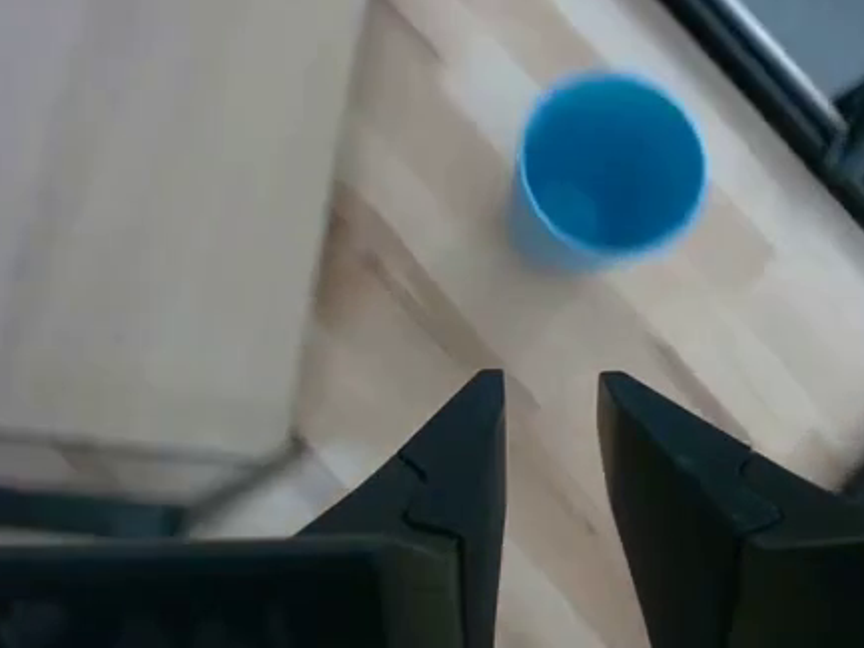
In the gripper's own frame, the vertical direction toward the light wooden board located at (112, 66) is up.
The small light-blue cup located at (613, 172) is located 24.2cm from the end effector's fingertips.
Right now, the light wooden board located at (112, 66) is 28.9cm from the gripper tips.
